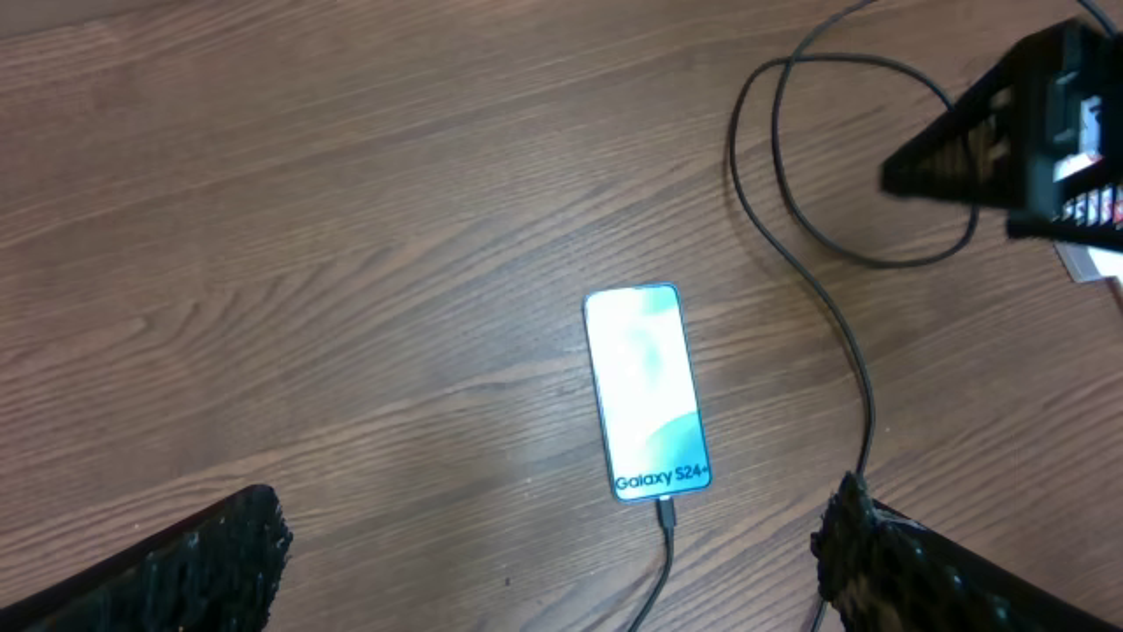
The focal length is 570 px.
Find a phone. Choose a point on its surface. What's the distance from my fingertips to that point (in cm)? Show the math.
Where the fingertips would meet: pixel (557, 518), depth ≈ 9.5 cm
Phone: pixel (657, 453), depth ≈ 42.6 cm
Forward = object depth - fingertip depth = 42.6 - 9.5 = 33.1 cm
Right of the fingertips ≈ 7.1 cm
Down from the fingertips ≈ 6.8 cm
Distance = √(forward² + right² + down²) = √(33.1² + 7.1² + 6.8²) = 34.5 cm
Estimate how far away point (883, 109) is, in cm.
50.8
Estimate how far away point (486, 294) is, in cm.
44.6
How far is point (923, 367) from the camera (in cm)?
46.6
